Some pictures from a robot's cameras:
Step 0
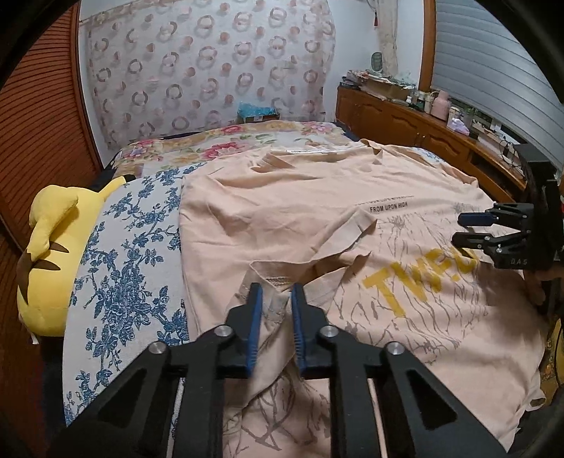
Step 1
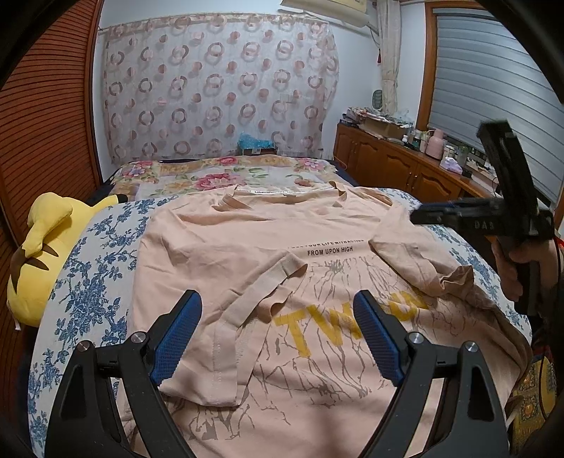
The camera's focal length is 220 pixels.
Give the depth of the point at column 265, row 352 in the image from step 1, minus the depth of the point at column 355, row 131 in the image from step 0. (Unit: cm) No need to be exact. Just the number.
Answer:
-160
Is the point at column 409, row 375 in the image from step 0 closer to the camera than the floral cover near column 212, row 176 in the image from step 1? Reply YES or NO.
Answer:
YES
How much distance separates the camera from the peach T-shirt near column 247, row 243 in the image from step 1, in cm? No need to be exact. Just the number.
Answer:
25
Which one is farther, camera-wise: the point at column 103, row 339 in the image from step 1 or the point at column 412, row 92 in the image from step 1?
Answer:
point at column 412, row 92 in the image from step 1
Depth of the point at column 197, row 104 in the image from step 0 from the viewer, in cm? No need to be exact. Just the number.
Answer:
152
